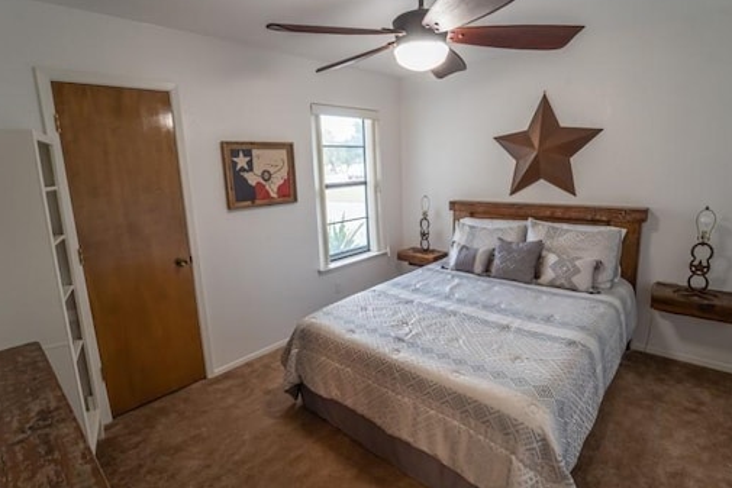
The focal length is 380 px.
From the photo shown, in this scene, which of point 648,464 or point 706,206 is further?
point 706,206

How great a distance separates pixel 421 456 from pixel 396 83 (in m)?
3.56

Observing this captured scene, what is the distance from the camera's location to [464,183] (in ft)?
12.6

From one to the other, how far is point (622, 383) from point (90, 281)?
3.52m

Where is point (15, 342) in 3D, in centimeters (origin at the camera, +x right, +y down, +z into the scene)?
(-161, 45, 184)

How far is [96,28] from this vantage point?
221 cm

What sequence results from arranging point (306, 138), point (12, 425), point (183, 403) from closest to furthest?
1. point (12, 425)
2. point (183, 403)
3. point (306, 138)

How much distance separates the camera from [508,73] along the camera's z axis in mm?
3318

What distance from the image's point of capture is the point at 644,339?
3031mm

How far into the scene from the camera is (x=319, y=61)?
332cm

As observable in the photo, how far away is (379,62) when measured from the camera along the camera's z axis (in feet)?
11.5

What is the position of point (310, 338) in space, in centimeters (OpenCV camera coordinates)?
(-32, 55, 230)

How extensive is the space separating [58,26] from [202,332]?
2059 millimetres

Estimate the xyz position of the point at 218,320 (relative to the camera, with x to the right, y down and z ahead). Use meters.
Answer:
(-1.12, 0.58, 2.98)

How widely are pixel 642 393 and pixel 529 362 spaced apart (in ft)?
4.45

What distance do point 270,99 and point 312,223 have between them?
1114mm

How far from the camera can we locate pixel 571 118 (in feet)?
10.0

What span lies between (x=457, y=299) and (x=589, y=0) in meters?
2.01

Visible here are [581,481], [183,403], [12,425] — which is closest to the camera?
[12,425]

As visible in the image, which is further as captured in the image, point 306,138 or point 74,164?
point 306,138

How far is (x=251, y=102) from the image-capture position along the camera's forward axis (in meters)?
2.93

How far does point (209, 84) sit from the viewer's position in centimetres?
270

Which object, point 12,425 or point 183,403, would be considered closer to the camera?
point 12,425
